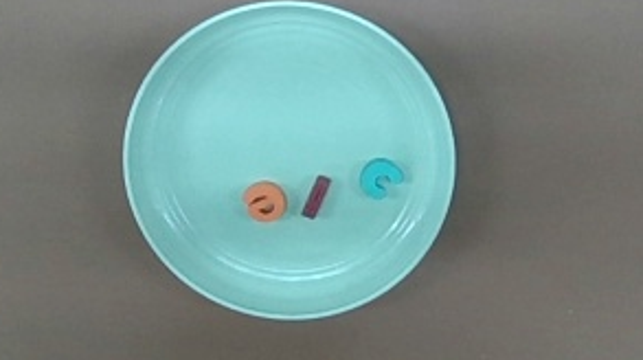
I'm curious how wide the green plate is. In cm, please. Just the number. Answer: 19.7
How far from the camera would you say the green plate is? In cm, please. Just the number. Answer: 52.0
